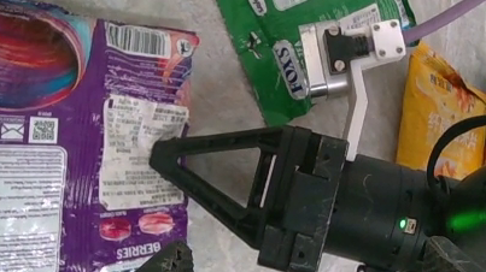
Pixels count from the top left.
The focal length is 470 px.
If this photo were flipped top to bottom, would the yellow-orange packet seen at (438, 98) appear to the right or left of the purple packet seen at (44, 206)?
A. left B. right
B
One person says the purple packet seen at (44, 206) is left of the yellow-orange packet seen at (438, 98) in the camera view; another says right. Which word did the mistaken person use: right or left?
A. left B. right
B
